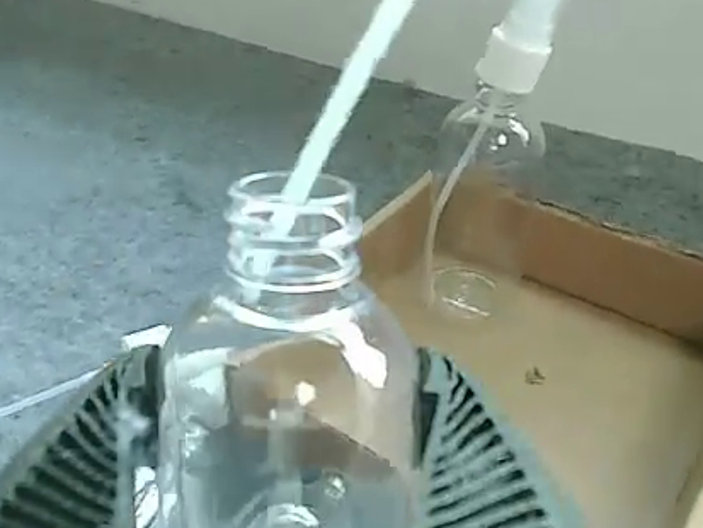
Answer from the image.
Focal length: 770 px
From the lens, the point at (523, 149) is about 29 centimeters away.
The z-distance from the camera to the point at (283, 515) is 11 centimeters.
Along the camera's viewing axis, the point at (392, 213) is 33 centimeters out.
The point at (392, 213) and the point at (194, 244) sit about 11 centimeters from each other.
